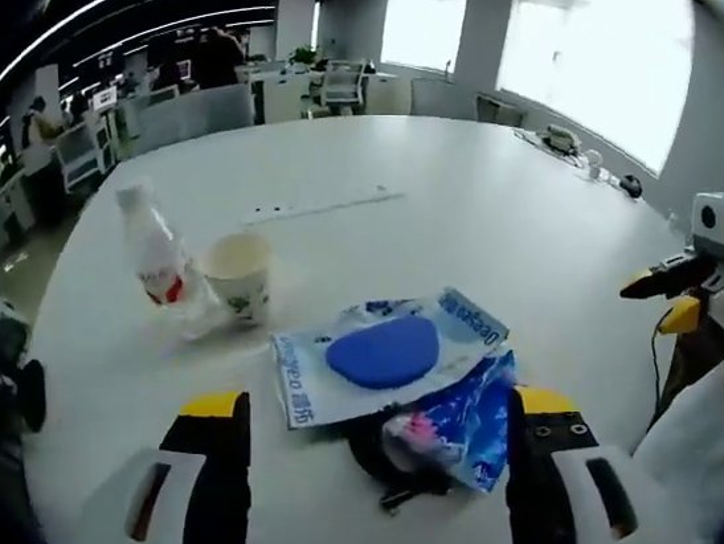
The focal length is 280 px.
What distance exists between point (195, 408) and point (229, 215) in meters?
0.402

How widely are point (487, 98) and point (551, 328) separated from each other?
2269mm

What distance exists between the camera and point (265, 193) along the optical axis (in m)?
0.476

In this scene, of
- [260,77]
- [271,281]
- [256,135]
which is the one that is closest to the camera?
[271,281]

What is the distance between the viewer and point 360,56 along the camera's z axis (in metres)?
3.800

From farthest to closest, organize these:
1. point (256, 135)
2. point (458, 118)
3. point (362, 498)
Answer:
point (458, 118) → point (256, 135) → point (362, 498)

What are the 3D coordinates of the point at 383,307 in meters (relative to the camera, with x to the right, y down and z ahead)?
(0.023, 0.039, 0.304)

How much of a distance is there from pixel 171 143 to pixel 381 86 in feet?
9.341

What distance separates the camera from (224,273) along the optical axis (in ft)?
0.805

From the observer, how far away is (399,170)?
23.10 inches

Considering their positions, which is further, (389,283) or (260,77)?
(260,77)

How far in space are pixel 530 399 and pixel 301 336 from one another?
21.8 centimetres

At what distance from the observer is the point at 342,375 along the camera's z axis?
0.759 feet

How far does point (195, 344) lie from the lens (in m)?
0.254

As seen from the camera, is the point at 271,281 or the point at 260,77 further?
the point at 260,77

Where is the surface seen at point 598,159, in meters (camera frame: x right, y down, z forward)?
(1.299, -0.629, 1.035)

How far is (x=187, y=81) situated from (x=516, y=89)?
3239mm

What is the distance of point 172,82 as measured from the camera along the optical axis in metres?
1.688

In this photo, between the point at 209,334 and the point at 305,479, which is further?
the point at 209,334

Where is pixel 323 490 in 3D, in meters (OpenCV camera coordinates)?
(-0.033, 0.173, 0.171)

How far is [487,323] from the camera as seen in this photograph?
0.818 feet

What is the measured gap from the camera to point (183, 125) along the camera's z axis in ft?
2.437

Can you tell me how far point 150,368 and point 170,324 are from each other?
0.060m
